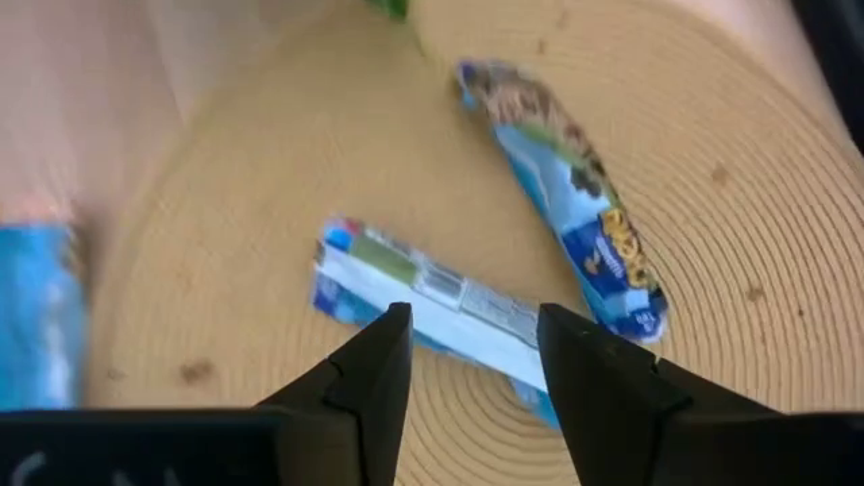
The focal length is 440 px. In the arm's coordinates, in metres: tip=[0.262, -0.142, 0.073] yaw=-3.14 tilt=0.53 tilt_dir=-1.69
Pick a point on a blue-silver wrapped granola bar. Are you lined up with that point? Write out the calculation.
Blue-silver wrapped granola bar: at (446, 309)
Going straight down, the gripper lands at: (451, 320)
Gap right in the picture: about -0.002 m
Gap up in the picture: about 0.004 m
Picture right, in the arm's axes = (cos(yaw), sin(yaw)) = (cos(-3.14), sin(-3.14)) = (-1.000, -0.002)
Picture up, in the arm's axes = (-sin(yaw), cos(yaw)) = (0.002, -1.000)
Move = gap right * picture right + gap up * picture up = -0.002 * (-1.000, -0.002) + 0.004 * (0.002, -1.000) = (0.002, -0.004) m
Goal = tip + move = (0.262, -0.142) + (0.002, -0.004) = (0.264, -0.146) m
Distance to move = sqrt(0.002^2 + (-0.004)^2) = 0.004 m
Lined up (within 0.02 m)? 0.004 < 0.02, so yes
